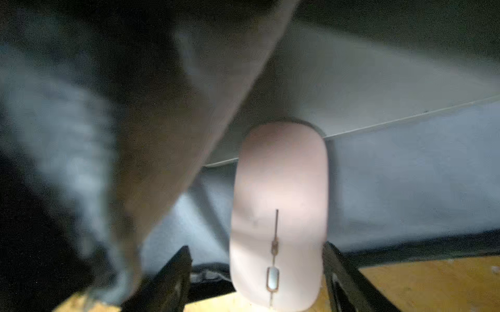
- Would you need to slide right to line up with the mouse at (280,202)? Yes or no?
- yes
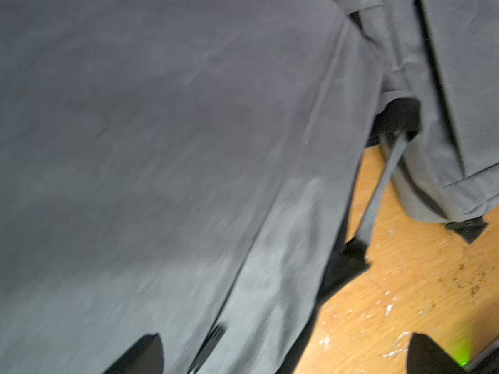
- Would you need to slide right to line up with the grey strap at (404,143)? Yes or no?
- yes
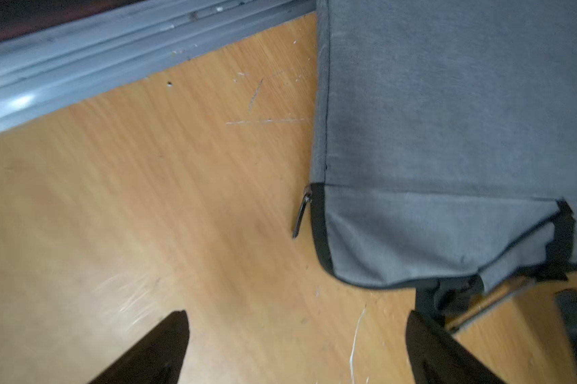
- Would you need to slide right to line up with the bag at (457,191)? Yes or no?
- yes
